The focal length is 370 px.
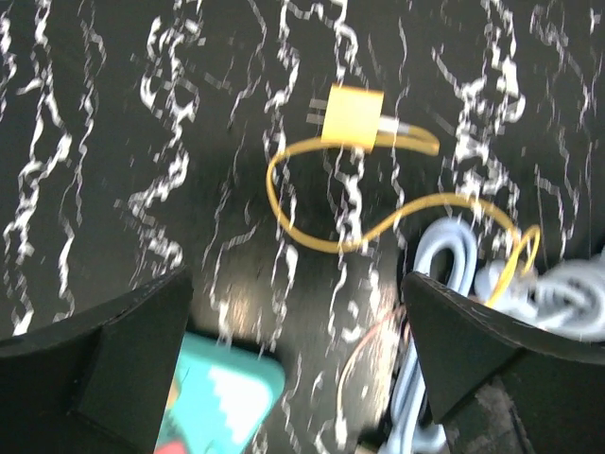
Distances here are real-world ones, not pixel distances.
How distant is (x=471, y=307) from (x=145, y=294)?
9.5cm

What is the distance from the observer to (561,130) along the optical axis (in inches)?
11.92

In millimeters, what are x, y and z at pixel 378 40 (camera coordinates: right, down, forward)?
(64, -163, 313)

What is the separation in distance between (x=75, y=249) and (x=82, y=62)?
0.545 feet

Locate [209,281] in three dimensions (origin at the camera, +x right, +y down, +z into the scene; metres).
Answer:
(-0.080, 0.043, 0.311)

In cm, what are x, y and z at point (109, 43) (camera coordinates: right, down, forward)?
(-17.4, -16.6, 32.5)

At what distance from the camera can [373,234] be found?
12.07 inches

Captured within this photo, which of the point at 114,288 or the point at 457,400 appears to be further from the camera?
the point at 114,288

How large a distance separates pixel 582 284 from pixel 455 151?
13.5 cm

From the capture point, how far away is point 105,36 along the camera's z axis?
0.33m

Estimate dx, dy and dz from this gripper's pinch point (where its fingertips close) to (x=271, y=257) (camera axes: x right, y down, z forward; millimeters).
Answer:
(-25, 4, 160)

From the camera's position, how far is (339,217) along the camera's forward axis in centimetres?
30.8

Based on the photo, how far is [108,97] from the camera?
1.059ft

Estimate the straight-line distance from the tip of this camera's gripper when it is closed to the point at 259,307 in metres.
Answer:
0.17

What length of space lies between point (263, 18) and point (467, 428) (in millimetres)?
335

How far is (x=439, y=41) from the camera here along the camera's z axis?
0.31m

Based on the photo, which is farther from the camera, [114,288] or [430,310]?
[114,288]

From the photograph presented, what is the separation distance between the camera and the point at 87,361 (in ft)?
0.24

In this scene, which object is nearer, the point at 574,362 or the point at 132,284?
the point at 574,362

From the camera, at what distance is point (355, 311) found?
304 millimetres

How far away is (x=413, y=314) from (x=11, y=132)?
0.38m

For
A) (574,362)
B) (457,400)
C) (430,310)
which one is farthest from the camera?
(430,310)

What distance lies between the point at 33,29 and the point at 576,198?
19.41 inches

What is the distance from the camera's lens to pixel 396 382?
300 mm

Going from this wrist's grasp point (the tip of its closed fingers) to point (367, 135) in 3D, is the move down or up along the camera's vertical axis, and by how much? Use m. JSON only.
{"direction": "up", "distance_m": 0.093}

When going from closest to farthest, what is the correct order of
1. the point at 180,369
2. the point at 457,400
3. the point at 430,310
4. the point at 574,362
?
the point at 574,362
the point at 457,400
the point at 430,310
the point at 180,369

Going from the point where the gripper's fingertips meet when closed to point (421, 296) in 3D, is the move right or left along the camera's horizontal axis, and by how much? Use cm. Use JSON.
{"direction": "right", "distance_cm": 4.3}
